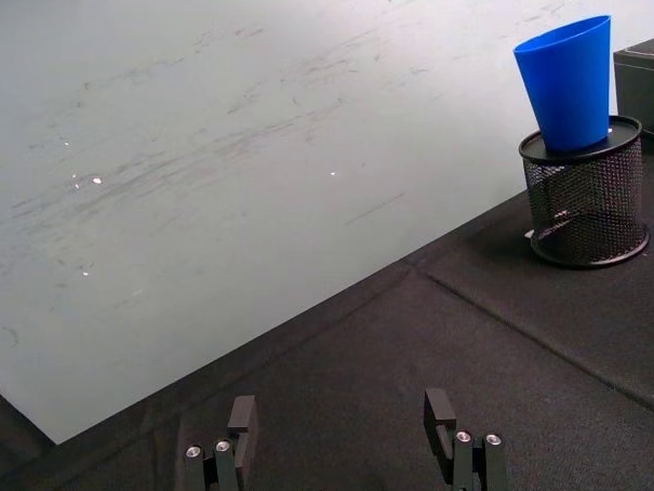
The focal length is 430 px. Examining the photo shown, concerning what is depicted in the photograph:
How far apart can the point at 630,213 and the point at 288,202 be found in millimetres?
479

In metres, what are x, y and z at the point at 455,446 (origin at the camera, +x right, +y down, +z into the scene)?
(0.044, 0.069, 0.146)

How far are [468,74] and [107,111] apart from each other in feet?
1.879

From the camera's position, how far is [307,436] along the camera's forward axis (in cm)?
30.8

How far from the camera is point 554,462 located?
0.230 meters

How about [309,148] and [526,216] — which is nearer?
[526,216]

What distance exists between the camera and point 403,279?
1.428 feet

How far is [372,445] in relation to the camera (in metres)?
0.282

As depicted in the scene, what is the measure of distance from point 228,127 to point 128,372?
440 mm

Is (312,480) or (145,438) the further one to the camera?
(145,438)

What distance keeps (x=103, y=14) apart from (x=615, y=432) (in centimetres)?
67.3

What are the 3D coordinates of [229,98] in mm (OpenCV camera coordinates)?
(-142, -215, 619)

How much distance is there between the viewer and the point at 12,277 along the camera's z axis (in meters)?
0.608

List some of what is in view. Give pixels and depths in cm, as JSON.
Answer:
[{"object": "blue cup", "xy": [570, 82], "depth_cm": 29.9}]

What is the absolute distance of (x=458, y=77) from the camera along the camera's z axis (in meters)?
0.718

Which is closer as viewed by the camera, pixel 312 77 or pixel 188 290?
pixel 312 77

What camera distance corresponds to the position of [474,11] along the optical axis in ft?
2.252

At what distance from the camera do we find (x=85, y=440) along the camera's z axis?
0.397 meters
